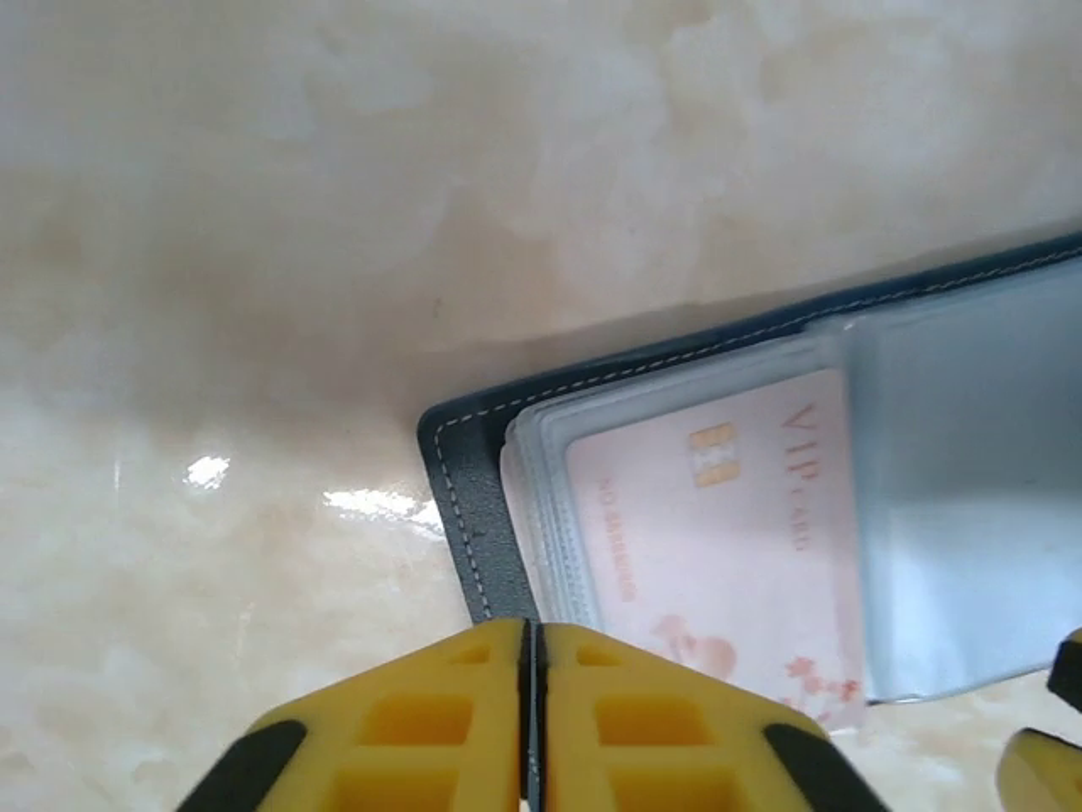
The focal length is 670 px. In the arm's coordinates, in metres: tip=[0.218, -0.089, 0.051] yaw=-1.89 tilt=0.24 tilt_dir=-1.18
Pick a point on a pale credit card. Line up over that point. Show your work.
Pale credit card: at (715, 508)
Where the gripper would land: (498, 524)
Gap right in the image ≈ 0.040 m
Gap up in the image ≈ 0.006 m
Image right, in the arm's axes = (cos(yaw), sin(yaw)) = (cos(-1.89), sin(-1.89)) = (-0.314, -0.949)
Image up, in the arm's axes = (-sin(yaw), cos(yaw)) = (0.949, -0.314)
Move = gap right × image right + gap up × image up = 0.040 × (-0.314, -0.949) + 0.006 × (0.949, -0.314) = (-0.007, -0.040) m
New position = tip + move = (0.218, -0.089) + (-0.007, -0.040) = (0.211, -0.129) m
Length of the move = √((-0.007)² + (-0.040)²) = 0.041 m
Lined up already (within 0.02 m)? 0.041 ≥ 0.02, so no
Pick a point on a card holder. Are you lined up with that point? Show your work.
Card holder: at (460, 432)
Where the gripper would land: (498, 524)
Gap right in the image ≈ -0.008 m
Gap up in the image ≈ 0.020 m
Image right, in the arm's axes = (cos(yaw), sin(yaw)) = (cos(-1.89), sin(-1.89)) = (-0.314, -0.949)
Image up, in the arm's axes = (-sin(yaw), cos(yaw)) = (0.949, -0.314)
Move = gap right × image right + gap up × image up = -0.008 × (-0.314, -0.949) + 0.020 × (0.949, -0.314) = (0.021, 0.001) m
New position = tip + move = (0.218, -0.089) + (0.021, 0.001) = (0.239, -0.088) m
Length of the move = √(0.021² + 0.001²) = 0.021 m
Lined up (within 0.02 m)? 0.021 ≥ 0.02, so no
